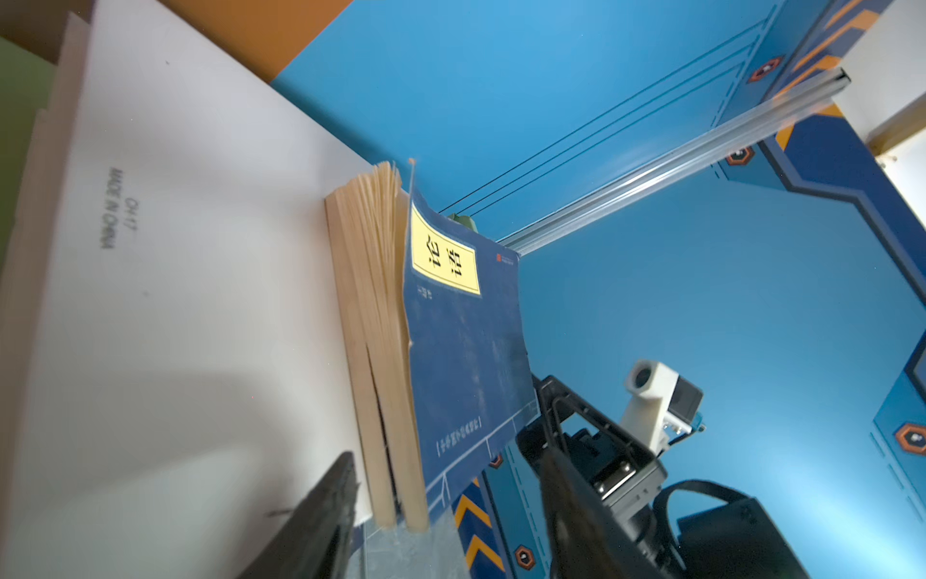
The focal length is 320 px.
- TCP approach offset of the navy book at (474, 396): 65 mm.
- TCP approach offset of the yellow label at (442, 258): 108 mm.
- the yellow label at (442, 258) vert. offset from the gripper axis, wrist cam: 18 mm up.
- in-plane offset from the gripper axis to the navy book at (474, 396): 13 mm right and 37 mm down.
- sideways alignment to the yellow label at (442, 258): 3 mm left.
